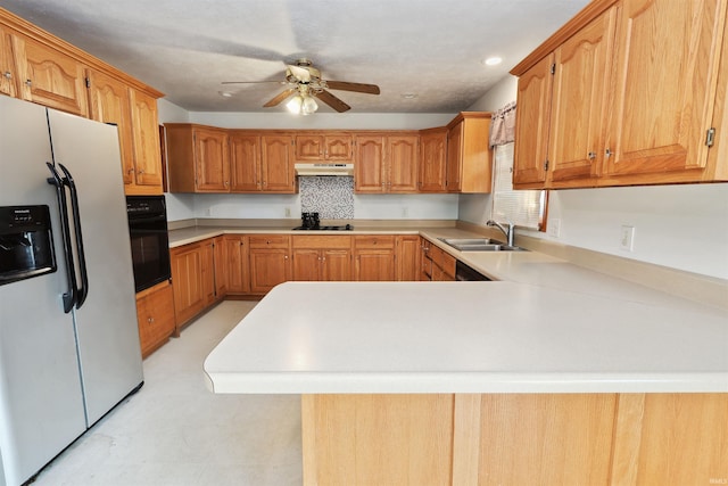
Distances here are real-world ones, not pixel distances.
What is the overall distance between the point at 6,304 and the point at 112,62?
2.22 m

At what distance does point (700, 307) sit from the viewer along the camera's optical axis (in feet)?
3.75

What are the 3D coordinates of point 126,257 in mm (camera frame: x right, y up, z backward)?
(-1432, -89, -1978)

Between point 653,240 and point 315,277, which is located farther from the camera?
point 315,277

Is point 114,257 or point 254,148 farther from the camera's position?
point 254,148

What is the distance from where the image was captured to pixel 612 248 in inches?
65.6

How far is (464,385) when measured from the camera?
687 millimetres

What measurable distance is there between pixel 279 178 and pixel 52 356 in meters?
2.91

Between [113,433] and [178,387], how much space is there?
1.46 feet

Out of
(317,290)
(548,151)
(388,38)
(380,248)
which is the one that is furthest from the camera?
(380,248)

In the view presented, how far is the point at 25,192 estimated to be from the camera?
138cm

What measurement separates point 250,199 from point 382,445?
400 cm

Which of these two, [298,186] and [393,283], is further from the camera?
[298,186]

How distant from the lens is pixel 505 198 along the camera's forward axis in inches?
113

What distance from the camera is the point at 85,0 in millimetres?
1766

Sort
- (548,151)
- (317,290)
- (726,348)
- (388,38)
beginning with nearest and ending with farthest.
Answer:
(726,348)
(317,290)
(548,151)
(388,38)

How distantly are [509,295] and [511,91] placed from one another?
2.23 m

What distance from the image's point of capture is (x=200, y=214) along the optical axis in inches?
173

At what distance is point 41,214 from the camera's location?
1440 millimetres

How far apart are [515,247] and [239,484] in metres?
2.36

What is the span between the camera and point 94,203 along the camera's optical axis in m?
1.74

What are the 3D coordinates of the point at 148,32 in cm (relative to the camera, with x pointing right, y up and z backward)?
(-140, 136, -212)

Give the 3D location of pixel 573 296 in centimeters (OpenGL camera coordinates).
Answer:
(80, -20, -124)
